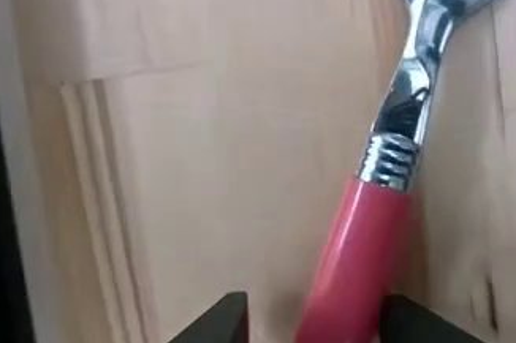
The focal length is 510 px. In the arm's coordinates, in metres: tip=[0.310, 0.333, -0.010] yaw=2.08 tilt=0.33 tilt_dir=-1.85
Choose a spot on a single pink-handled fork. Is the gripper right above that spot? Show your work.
Single pink-handled fork: pixel (353, 282)
Spot straight below the gripper: (328, 319)
Gap right in the picture ≈ 0.006 m
Gap up in the picture ≈ 0.011 m
Picture right, in the arm's axes = (cos(yaw), sin(yaw)) = (cos(2.08), sin(2.08)) = (-0.487, 0.873)
Picture up, in the arm's axes = (-sin(yaw), cos(yaw)) = (-0.873, -0.487)
Move = gap right · picture right + gap up · picture up = 0.006 · (-0.487, 0.873) + 0.011 · (-0.873, -0.487) = (-0.013, 0.000) m
Target = tip + move = (0.310, 0.333) + (-0.013, 0.000) = (0.297, 0.333) m
Length of the move = √((-0.013)² + 0.000²) = 0.013 m
Lined up (within 0.02 m)? 0.013 < 0.02, so yes
